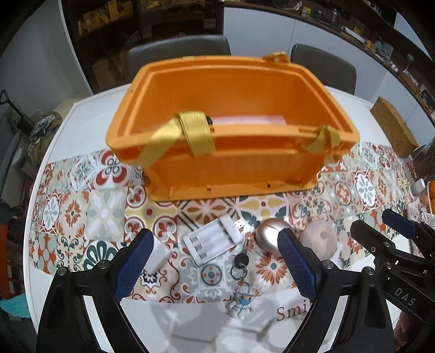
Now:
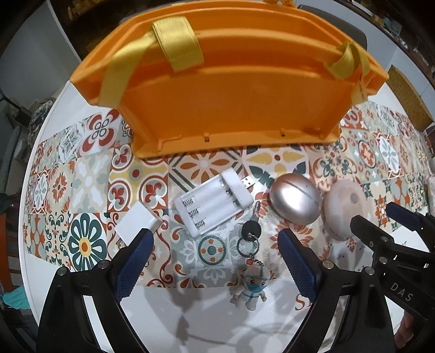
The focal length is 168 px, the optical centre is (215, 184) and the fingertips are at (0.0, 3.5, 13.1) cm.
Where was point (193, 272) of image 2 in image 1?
[197, 291]
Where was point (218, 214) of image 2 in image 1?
[216, 248]
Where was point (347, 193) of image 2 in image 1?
[317, 232]
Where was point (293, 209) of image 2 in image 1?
[273, 245]
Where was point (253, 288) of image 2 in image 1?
[242, 302]
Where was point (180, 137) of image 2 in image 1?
[187, 187]
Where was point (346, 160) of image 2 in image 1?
[322, 202]
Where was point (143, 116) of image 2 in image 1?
[162, 174]
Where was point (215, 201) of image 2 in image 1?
[214, 238]
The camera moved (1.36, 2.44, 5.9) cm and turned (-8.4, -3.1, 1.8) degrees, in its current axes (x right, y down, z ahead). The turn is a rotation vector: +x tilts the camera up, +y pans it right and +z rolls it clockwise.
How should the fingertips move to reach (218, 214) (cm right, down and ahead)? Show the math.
In image 1: (216, 248)
Lens distortion: small
Corrected for the turn = (216, 248) rotated by (8.4, 3.1, -1.8) degrees = (226, 221)
Parallax in x = 226 - 218 = 8 px, too small to triangulate
Depth ~ 17.6 cm
Right of the camera = (x - centre x) * depth / focal length = (218 - 215) * 17.6 / 168 = 0.3 cm
Down from the camera = (y - centre y) * depth / focal length = (214 - 184) * 17.6 / 168 = 3.1 cm
From the fingertips = (right, down, depth) - fingertips = (0.3, 3.1, 17.6) - (0.0, 3.5, 13.1) = (0.3, -0.4, 4.5) cm
Between the fingers? no
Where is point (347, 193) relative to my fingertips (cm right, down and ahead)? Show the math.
In image 1: (317, 232)
Lens distortion: too large to triangulate
Depth ~ 14.9 cm
Right of the camera ~ 15.2 cm
Down from the camera ~ 1.0 cm
From the fingertips = (right, down, depth) - fingertips = (15.2, 1.0, 14.9) - (0.0, 3.5, 13.1) = (15.2, -2.5, 1.8) cm
Between the fingers? no
